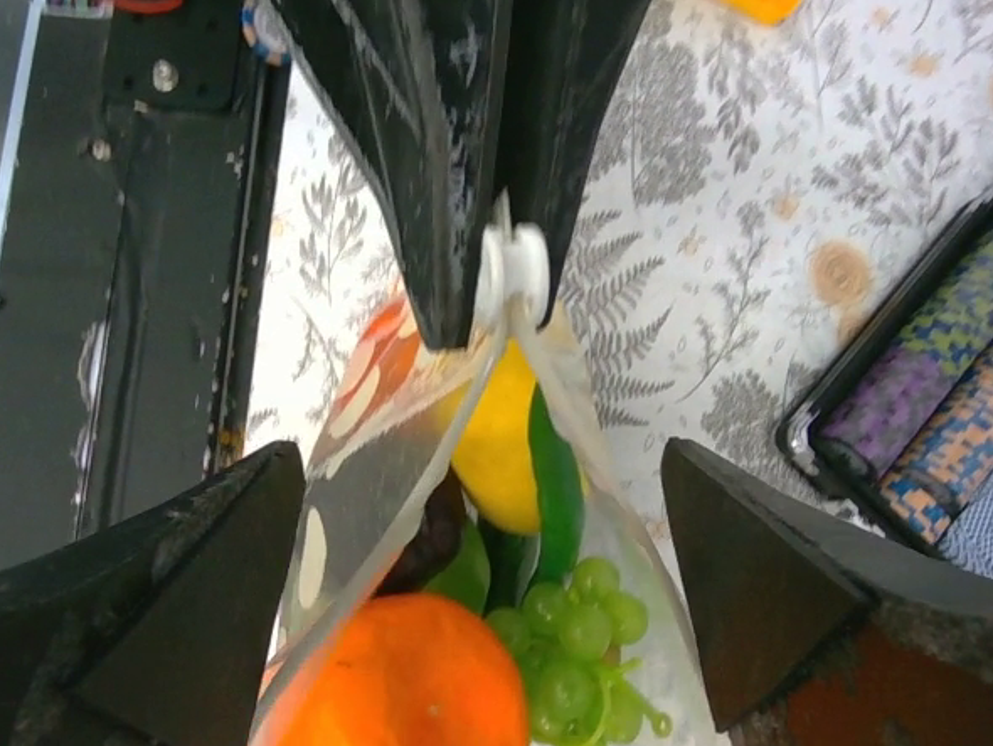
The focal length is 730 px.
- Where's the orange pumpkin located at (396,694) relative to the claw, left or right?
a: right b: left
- b
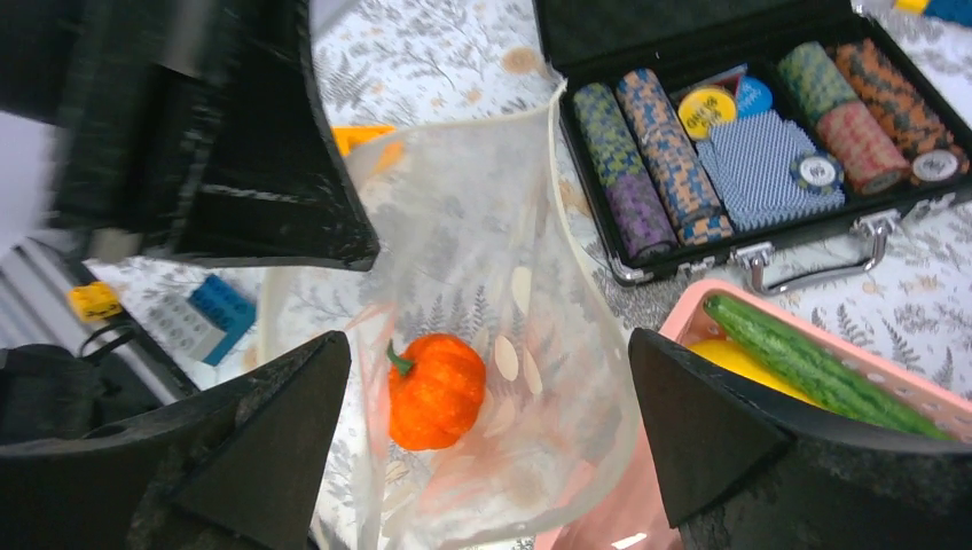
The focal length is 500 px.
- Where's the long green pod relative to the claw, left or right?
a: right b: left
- a
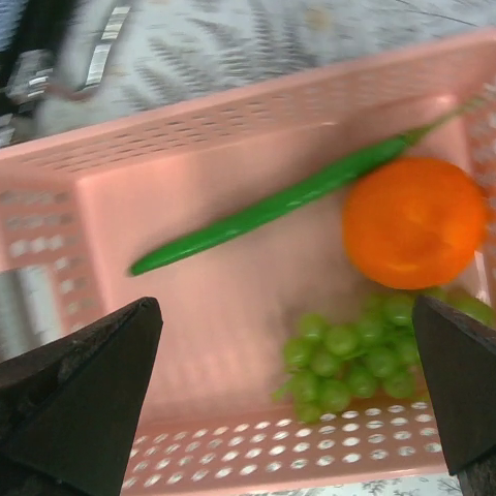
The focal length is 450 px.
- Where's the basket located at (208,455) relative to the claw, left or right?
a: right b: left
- b
